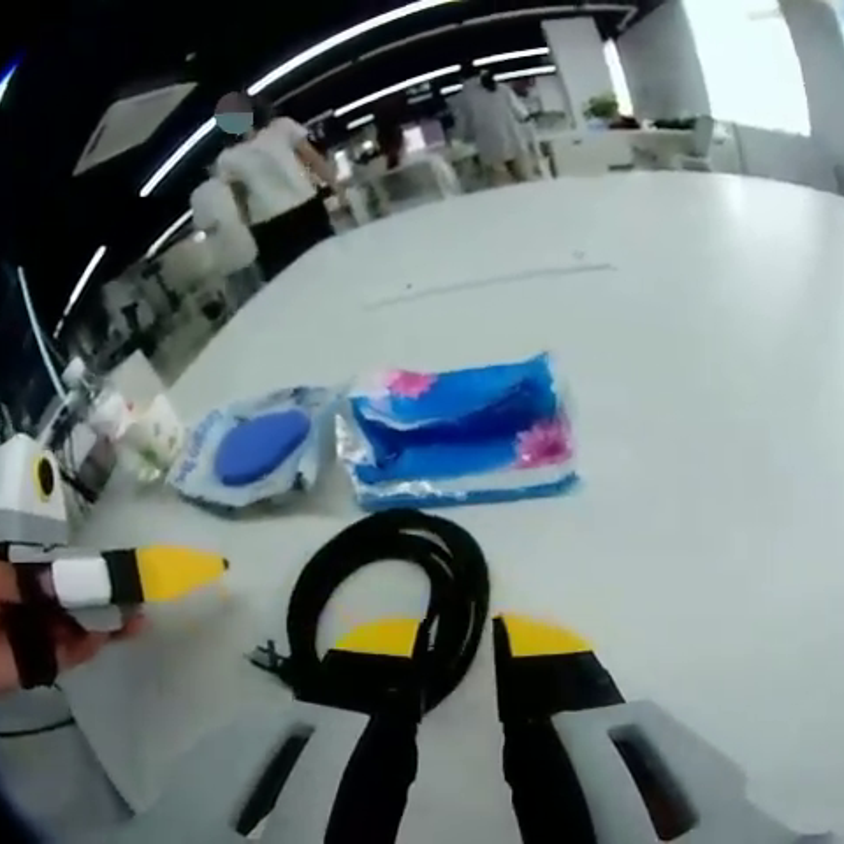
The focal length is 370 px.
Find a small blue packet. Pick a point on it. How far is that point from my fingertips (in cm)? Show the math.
Where the fingertips would meet: pixel (482, 589), depth ≈ 12.8 cm
Small blue packet: pixel (475, 435), depth ≈ 20.8 cm
Ahead = object depth − fingertip depth = 20.8 − 12.8 = 8.0 cm
Right of the fingertips ≈ 0.2 cm
Down from the fingertips ≈ -5.7 cm
Straight-line distance = √(ahead² + right² + down²) = √(8.0² + 0.2² + (-5.7)²) = 9.8 cm
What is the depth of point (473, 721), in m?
0.116
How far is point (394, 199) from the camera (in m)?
2.282
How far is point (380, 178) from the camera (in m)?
2.188
